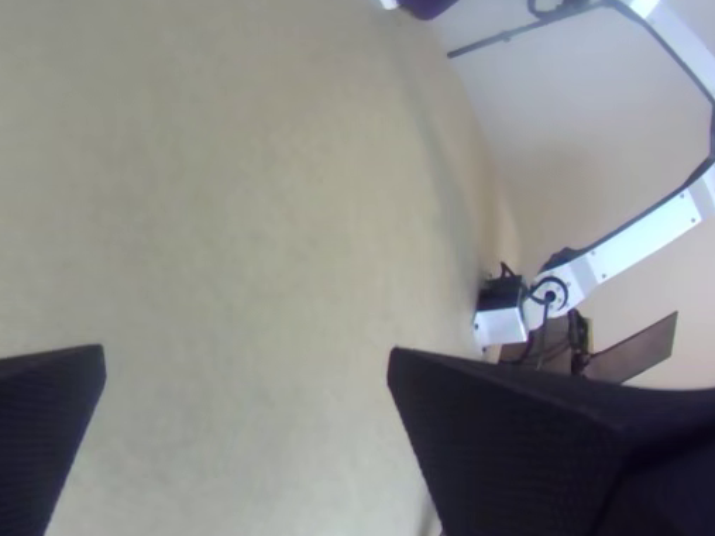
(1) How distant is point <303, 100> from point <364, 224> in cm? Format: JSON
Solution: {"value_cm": 11.2}
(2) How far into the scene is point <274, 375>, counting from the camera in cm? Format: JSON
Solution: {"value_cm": 29.3}
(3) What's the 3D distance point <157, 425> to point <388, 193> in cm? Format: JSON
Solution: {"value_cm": 29.9}
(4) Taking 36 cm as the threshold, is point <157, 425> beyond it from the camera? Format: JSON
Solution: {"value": false}
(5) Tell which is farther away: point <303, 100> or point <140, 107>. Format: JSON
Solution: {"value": "point <303, 100>"}
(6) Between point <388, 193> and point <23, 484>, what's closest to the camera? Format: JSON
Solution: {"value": "point <23, 484>"}
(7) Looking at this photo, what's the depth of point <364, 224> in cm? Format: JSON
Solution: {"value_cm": 40.3}
